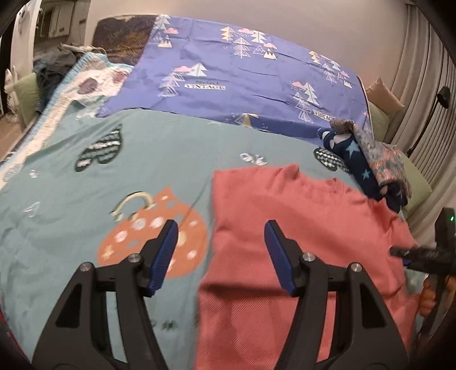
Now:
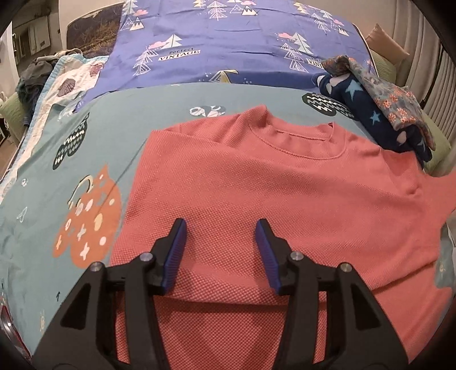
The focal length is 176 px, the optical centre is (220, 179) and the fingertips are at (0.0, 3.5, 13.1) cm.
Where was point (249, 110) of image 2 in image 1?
[288, 166]
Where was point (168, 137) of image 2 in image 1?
[235, 178]
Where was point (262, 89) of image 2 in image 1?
[286, 143]
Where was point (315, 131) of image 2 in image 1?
[324, 184]
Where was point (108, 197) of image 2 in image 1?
[186, 218]
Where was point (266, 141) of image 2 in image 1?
[297, 191]
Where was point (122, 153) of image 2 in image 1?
[186, 180]
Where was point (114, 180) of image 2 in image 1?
[188, 204]
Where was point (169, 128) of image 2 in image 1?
[231, 170]
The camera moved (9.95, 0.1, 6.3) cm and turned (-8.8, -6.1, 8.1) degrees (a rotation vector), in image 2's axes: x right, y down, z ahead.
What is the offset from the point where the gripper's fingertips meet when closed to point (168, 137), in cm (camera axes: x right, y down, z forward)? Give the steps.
Same point in image 1: (235, 178)
Lens distortion: small
Without the rotation = (235, 178) rotated by (8.8, 6.1, -8.1) degrees = (252, 147)
Disparity in x = 252 - 168 = 84 px
Pixels from centre = 252 - 220 = 32 px
Depth = (focal length · move right - pixels from centre · move ahead) / disparity = (176 · 9.95 - 32 · 6.3) / 84 = (1751.2 - 201.6) / 84 = 1549.6 / 84 = 18.4 cm
Right of the camera ≈ -5.8 cm
Down from the camera ≈ -4.7 cm
Offset = (right, down, depth) - fingertips = (-5.8, -4.7, 18.4) - (0.0, 3.5, 13.1) = (-5.8, -8.2, 5.3) cm
Is that point where the fingertips would close? no
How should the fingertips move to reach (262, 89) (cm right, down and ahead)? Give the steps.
Same point in image 1: (286, 143)
Lens distortion: large, but it has little effect on this depth
Without the rotation = (286, 143) rotated by (8.8, 6.1, -8.1) degrees = (304, 100)
Disparity in x = 304 - 262 = 42 px
Pixels from centre = 304 - 220 = 84 px
Depth = (focal length · move right - pixels from centre · move ahead) / disparity = (176 · 9.95 - 84 · 6.3) / 42 = (1751.2 - 529.2) / 42 = 1222 / 42 = 29.1 cm
Right of the camera ≈ 7.9 cm
Down from the camera ≈ -16.8 cm
Offset = (right, down, depth) - fingertips = (7.9, -16.8, 29.1) - (0.0, 3.5, 13.1) = (7.9, -20.3, 16.0) cm
Is that point where the fingertips would close? no
